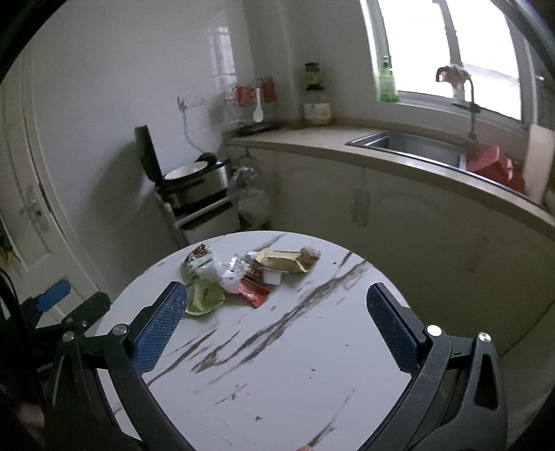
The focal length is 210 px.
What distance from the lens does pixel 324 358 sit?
0.750 feet

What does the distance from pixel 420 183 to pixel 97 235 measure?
137.9 centimetres

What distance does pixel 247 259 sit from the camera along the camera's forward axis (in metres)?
0.396

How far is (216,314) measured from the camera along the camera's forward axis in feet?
1.017

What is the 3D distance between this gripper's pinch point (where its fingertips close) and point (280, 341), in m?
0.179

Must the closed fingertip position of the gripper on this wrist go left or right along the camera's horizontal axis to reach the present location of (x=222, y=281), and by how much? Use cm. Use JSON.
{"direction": "left", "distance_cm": 8.0}

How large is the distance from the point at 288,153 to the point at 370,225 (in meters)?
0.424

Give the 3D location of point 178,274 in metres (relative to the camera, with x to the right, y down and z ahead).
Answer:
(-0.196, 0.100, 0.399)

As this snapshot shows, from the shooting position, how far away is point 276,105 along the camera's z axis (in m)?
1.167

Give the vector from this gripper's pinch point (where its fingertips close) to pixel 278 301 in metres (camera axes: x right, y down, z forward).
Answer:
(0.006, 0.082, 0.188)

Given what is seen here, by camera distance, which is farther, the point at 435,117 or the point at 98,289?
the point at 98,289

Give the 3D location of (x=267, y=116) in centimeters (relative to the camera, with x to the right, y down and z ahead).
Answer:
(-3.9, -63.6, 113.7)

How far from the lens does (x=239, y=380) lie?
21.7 cm

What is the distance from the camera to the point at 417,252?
1.875 feet

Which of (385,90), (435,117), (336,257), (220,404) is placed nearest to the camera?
(220,404)

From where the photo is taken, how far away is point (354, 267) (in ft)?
1.148

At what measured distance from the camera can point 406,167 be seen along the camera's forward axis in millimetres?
487

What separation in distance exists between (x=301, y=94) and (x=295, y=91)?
5.3 centimetres

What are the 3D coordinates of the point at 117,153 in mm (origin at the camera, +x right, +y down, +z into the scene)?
(-763, -348, 796)

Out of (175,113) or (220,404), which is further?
(175,113)

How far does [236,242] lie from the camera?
1.510 feet

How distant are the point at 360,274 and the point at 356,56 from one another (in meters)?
1.138

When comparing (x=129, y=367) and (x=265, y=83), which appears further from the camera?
(x=265, y=83)

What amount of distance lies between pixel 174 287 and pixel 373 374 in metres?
0.249

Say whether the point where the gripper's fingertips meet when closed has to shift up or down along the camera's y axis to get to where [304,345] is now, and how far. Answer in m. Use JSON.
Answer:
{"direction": "down", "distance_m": 0.122}

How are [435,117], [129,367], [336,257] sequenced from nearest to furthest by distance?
1. [129,367]
2. [336,257]
3. [435,117]

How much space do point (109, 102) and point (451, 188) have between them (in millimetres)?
1366
